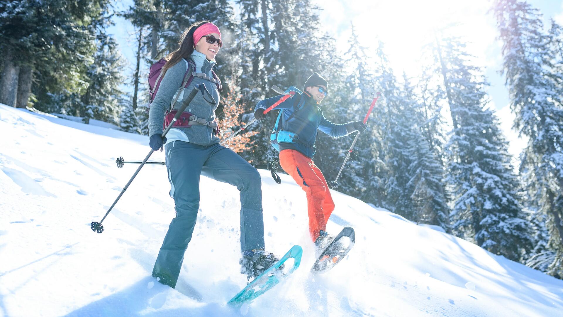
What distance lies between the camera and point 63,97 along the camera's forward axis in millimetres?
27234

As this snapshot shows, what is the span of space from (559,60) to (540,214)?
26.5 feet

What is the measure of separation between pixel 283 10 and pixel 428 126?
15145 mm

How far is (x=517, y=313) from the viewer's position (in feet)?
10.9

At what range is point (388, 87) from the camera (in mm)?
30172

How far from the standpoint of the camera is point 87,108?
24.9 m

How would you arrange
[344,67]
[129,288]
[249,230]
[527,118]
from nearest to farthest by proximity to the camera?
[129,288] → [249,230] → [527,118] → [344,67]

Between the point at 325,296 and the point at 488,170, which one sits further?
the point at 488,170

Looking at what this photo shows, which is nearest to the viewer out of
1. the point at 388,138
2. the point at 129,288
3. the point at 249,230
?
the point at 129,288

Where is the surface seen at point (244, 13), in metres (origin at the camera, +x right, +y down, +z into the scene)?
(-2.26, -8.96, 18.88)

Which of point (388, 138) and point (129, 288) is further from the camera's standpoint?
point (388, 138)

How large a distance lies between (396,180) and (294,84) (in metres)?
16.6

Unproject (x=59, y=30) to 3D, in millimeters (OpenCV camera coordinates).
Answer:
(-8309, -4766, 11398)

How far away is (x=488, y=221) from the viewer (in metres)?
18.0

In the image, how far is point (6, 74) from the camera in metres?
11.3

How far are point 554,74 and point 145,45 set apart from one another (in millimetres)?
25517

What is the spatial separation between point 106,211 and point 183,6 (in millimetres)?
16733

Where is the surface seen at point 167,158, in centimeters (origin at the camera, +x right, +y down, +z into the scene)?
(-95, 0, 254)

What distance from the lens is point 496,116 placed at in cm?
2139

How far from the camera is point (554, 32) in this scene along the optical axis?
1592 centimetres

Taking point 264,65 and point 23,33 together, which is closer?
point 23,33

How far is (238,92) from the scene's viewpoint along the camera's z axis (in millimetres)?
15484

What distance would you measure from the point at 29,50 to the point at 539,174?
72.3ft
